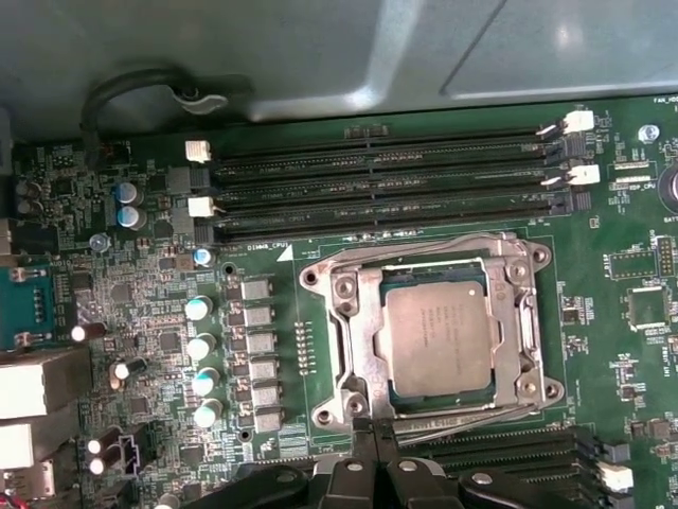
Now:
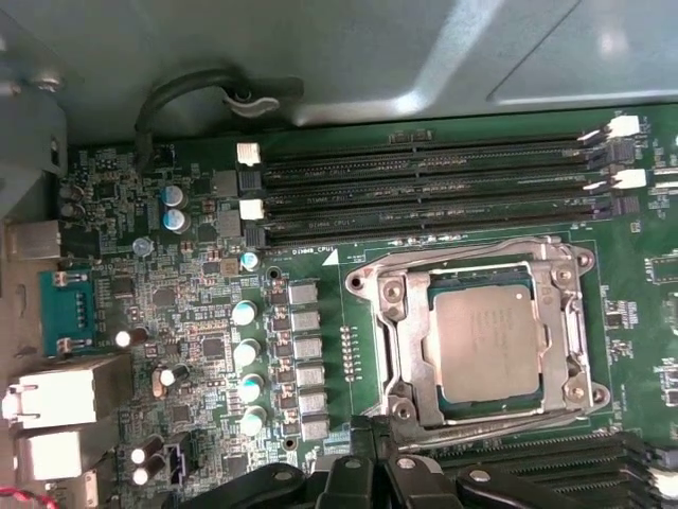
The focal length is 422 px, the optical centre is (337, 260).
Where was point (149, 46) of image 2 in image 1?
[80, 46]
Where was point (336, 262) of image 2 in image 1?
[290, 258]
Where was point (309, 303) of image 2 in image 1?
[263, 299]
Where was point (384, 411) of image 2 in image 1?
[338, 406]
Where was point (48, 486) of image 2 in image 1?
[6, 475]
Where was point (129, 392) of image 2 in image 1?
[89, 385]
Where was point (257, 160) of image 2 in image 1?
[207, 158]
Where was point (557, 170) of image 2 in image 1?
[515, 165]
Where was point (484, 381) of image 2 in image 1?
[436, 376]
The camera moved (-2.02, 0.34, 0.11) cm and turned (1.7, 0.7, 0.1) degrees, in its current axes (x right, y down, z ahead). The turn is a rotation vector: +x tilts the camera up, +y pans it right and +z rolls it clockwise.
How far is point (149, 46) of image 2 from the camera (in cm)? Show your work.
Match in image 1: (80, 46)
Lens distortion: small
With the camera's turn undone = (80, 46) rotated by (-1.7, -0.7, -0.1) degrees = (76, 60)
Parallax in x = 76 − 149 = -73 px
Pixels from centre = 76 − 337 = -261 px
Depth = (focal length × move right − pixels from centre × move ahead) ÷ parallax = (422 × (-2.02) − (-261) × 0.11) ÷ (-73) = (-852.44 − (-28.71)) ÷ (-73) = -823.73 ÷ (-73) = 11.3 cm
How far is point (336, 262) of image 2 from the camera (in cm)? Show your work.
Match in image 1: (290, 258)
Lens distortion: small
With the camera's turn undone = (290, 258) rotated by (-1.7, -0.7, -0.1) degrees = (285, 271)
Parallax in x = 285 − 336 = -51 px
Pixels from centre = 285 − 337 = -52 px
Depth = (focal length × move right − pixels from centre × move ahead) ÷ parallax = (422 × (-2.02) − (-52) × 0.11) ÷ (-51) = (-852.44 − (-5.72)) ÷ (-51) = -846.72 ÷ (-51) = 16.6 cm
